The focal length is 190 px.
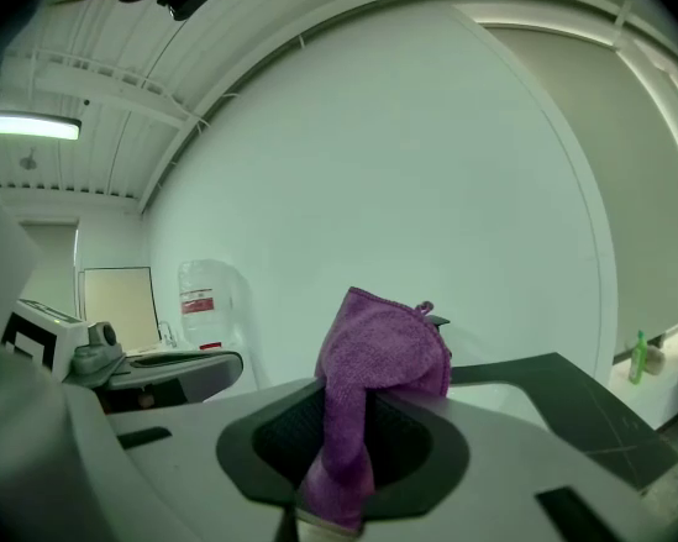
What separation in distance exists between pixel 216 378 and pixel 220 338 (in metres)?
0.924

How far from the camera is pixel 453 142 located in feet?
1.560

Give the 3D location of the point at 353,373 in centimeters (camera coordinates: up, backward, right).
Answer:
(-5.3, -8.8, 0.8)

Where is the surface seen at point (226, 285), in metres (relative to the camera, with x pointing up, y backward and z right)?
(-0.072, -0.911, -0.602)

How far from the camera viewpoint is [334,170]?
26.66 inches

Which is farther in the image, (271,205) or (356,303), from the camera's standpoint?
(271,205)

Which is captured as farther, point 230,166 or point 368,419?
point 230,166

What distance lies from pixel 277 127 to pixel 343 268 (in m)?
0.833

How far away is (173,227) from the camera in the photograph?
4.728ft

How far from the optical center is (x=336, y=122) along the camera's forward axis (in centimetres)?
66.9

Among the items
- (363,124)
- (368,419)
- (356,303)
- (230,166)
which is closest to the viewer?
(368,419)

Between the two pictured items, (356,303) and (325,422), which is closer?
(325,422)

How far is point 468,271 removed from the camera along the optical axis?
47.8cm

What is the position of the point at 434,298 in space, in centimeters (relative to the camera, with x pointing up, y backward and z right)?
(-8.0, -52.5, 28.9)

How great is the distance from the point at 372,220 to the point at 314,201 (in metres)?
0.256

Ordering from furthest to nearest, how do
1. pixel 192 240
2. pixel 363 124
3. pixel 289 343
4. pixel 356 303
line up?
1. pixel 192 240
2. pixel 289 343
3. pixel 363 124
4. pixel 356 303

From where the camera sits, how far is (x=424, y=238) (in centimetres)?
53.7

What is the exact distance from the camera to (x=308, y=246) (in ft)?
2.388

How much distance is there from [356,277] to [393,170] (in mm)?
381

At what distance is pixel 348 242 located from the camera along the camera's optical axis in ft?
2.137

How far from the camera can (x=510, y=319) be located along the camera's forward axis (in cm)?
41.7

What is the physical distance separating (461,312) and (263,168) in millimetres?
1056

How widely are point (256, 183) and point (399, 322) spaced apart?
102.8cm
